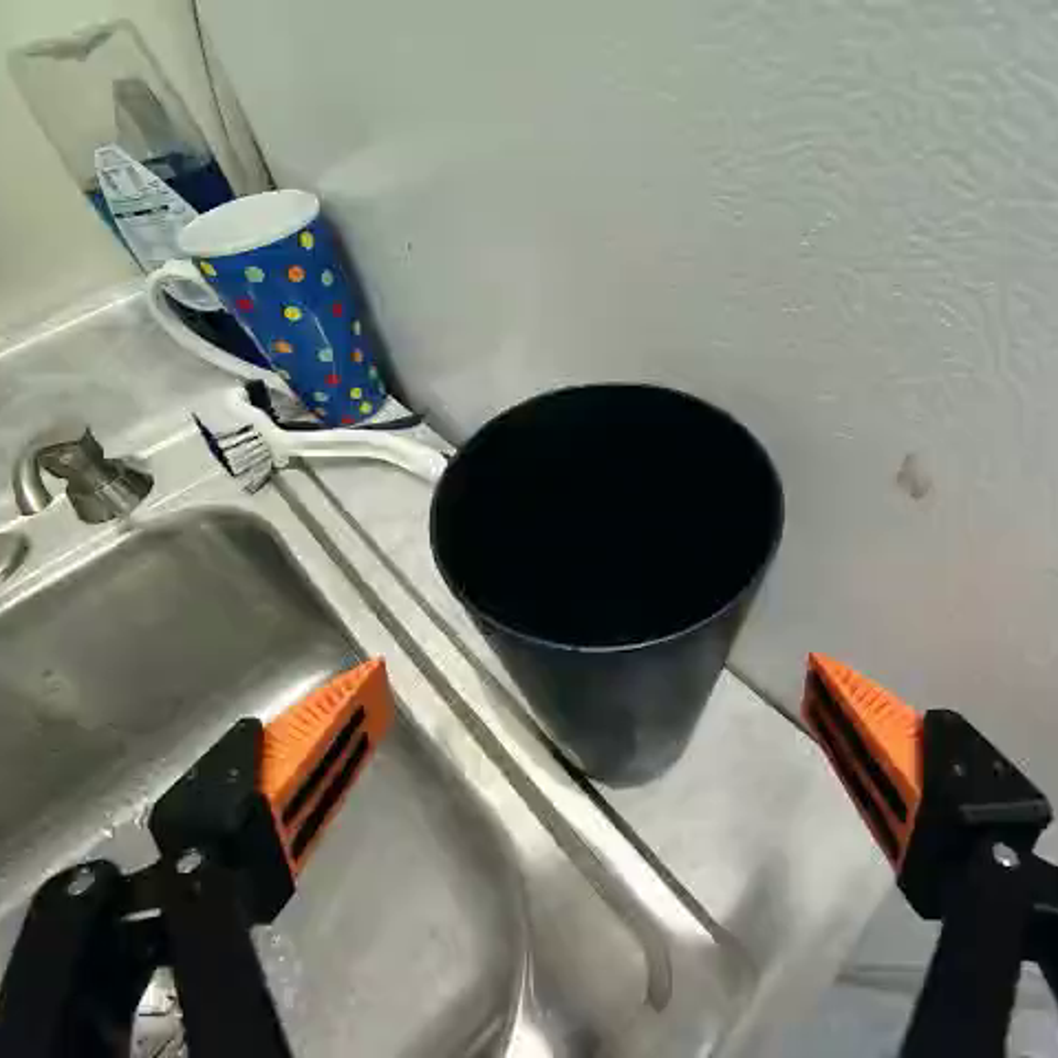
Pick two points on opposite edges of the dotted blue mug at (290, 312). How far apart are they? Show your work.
Real span ≈ 12.9 cm
Edge pixels: (187, 347), (352, 292)
Span in the image = √((352 − 187)² + (347 − 292)²) = 174 px
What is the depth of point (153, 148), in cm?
32.5
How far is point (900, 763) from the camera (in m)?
0.13
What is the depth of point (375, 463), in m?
0.40
